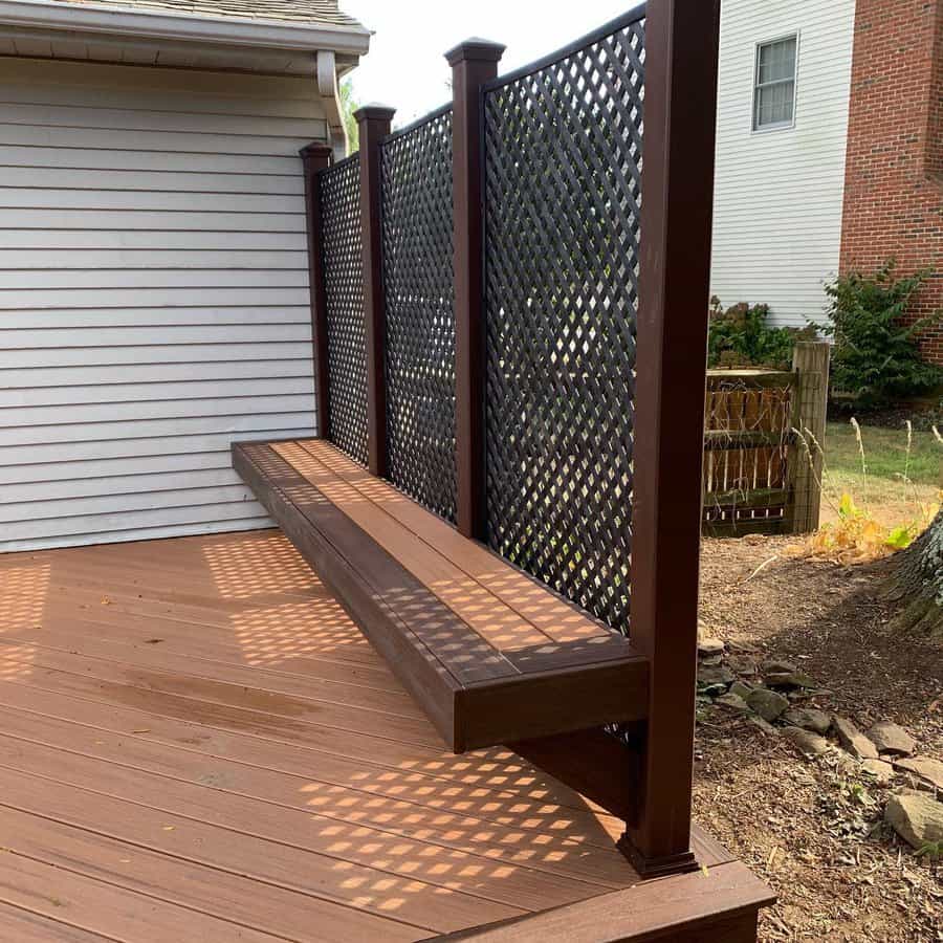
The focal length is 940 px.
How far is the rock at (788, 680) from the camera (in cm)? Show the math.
Edge pixels: (762, 681), (812, 681)
True size ≈ 17.9 cm
Size in pixels = 812 − 762 = 50 px
Depth = focal length × true size / size in pixels = 940 × 17.9 / 50 = 336.5 cm
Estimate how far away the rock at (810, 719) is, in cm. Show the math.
Edge pixels: (785, 713), (830, 727)
True size ≈ 15.7 cm
Size in pixels = √((830 − 785)² + (727 − 713)²) = 47 px
Depth = focal length × true size / size in pixels = 940 × 15.7 / 47 = 314.0 cm
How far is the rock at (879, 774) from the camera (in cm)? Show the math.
Edge pixels: (861, 771), (895, 771)
True size ≈ 10.0 cm
Size in pixels = 895 − 861 = 34 px
Depth = focal length × true size / size in pixels = 940 × 10.0 / 34 = 276.5 cm
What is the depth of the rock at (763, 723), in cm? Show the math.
Edge pixels: (749, 715), (779, 735)
True size ≈ 12.1 cm
Size in pixels = √((779 − 749)² + (735 − 715)²) = 36 px
Depth = focal length × true size / size in pixels = 940 × 12.1 / 36 = 315.9 cm
